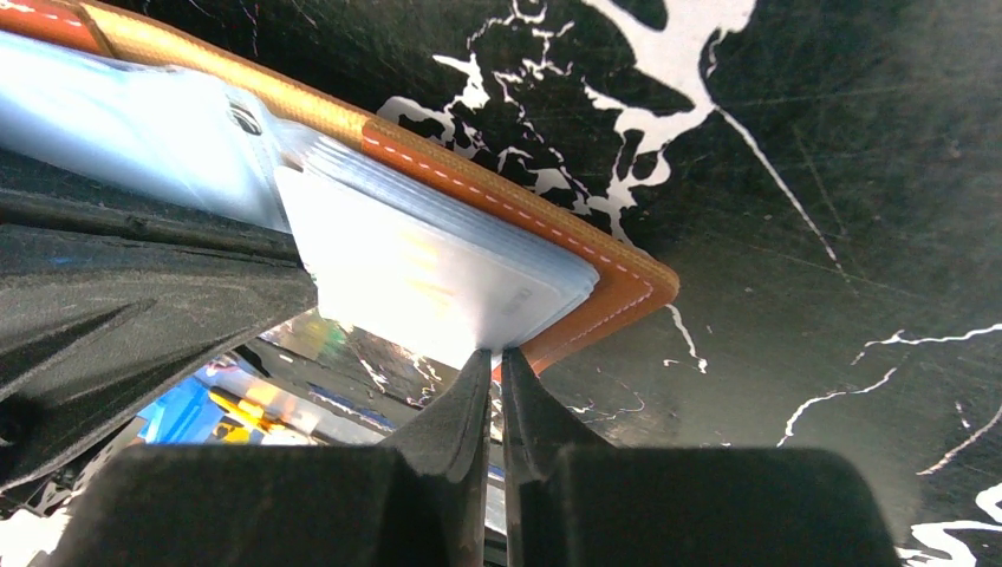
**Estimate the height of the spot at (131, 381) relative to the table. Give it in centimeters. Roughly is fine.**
It's 6 centimetres up.

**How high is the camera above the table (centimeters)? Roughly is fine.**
It's 6 centimetres up.

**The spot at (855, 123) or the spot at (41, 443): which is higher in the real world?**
It's the spot at (41, 443).

